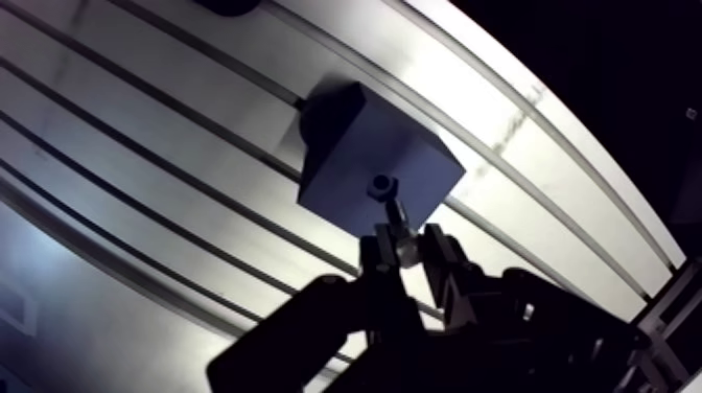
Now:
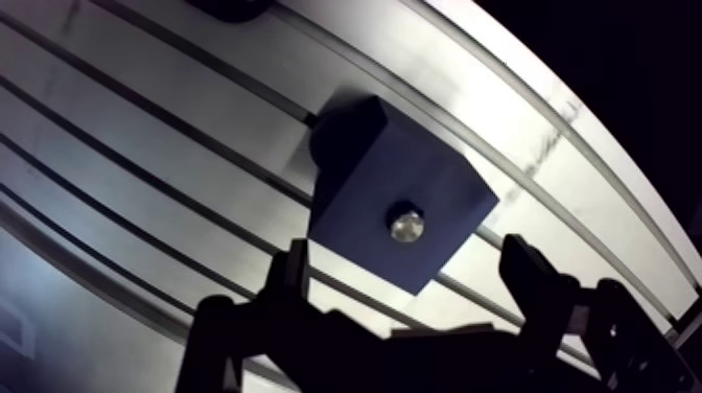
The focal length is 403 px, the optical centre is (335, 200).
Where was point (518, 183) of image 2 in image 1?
[488, 160]
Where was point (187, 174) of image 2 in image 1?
[187, 152]
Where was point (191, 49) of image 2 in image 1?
[192, 40]
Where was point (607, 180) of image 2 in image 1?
[573, 160]
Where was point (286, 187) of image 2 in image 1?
[278, 165]
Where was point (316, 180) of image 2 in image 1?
[304, 157]
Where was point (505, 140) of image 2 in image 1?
[475, 122]
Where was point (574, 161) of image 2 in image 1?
[539, 140]
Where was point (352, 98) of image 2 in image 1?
[337, 84]
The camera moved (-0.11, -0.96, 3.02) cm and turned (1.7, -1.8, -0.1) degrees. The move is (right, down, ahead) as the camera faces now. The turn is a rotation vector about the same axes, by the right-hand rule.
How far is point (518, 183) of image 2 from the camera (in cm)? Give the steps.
Match in image 1: (488, 160)
Lens distortion: too large to triangulate
Depth: about 27.3 cm
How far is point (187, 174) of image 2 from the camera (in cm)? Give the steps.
Match in image 1: (187, 152)
Lens distortion: too large to triangulate
Depth: about 27.2 cm
